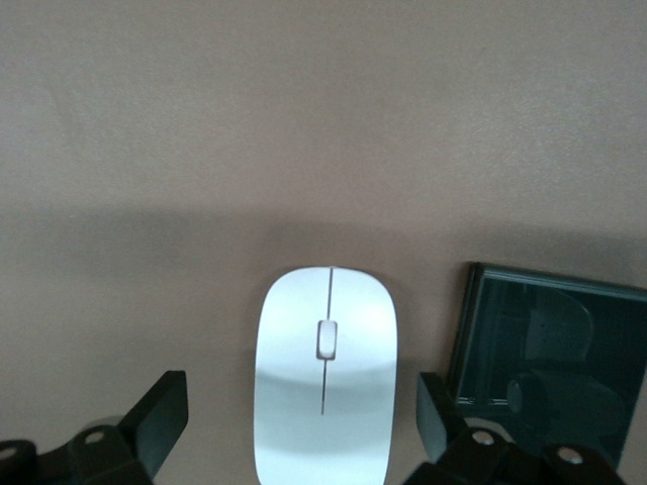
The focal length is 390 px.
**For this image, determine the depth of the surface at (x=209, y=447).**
Around 18.4cm.

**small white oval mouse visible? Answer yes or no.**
yes

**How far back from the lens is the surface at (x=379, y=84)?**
That's 15.7cm.

